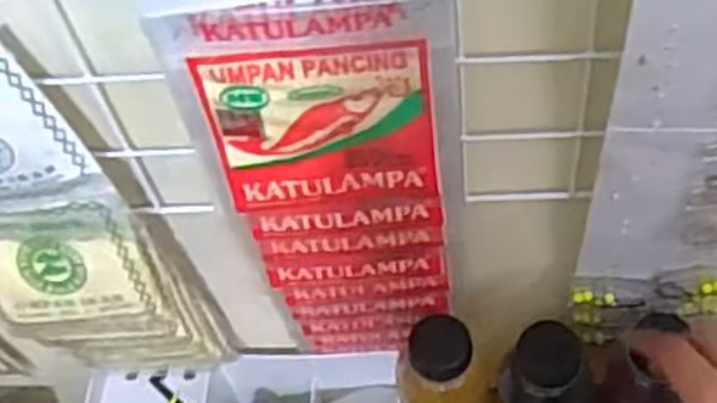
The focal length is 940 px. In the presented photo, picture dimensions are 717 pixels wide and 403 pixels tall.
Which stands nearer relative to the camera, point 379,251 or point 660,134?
point 660,134

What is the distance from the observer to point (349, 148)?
435 millimetres

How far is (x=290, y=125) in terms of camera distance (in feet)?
1.366

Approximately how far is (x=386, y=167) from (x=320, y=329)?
0.216m

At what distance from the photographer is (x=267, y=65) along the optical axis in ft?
1.295

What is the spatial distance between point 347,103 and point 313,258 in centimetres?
13.5

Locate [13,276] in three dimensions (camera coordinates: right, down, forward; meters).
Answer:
(-0.184, 0.040, 0.520)

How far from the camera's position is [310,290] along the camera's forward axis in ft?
1.834

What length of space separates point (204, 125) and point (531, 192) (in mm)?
196

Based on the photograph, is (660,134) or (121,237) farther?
(121,237)

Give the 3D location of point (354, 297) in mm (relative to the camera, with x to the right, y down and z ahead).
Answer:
(-2, 58, 571)

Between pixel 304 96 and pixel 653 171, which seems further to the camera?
pixel 653 171

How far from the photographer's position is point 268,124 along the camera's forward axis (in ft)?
1.362

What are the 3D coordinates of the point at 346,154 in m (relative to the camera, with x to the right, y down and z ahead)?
(-0.005, -0.022, 0.437)

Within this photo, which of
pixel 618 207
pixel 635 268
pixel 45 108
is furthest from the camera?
pixel 635 268

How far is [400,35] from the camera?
38.2 centimetres

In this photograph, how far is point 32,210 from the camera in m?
0.489

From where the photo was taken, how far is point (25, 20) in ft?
1.438

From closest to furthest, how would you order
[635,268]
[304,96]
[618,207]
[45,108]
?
[304,96] → [45,108] → [618,207] → [635,268]

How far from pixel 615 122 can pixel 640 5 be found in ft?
0.264

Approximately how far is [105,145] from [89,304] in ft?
0.308

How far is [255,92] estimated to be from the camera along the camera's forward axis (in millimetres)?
404

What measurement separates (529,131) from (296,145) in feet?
0.426
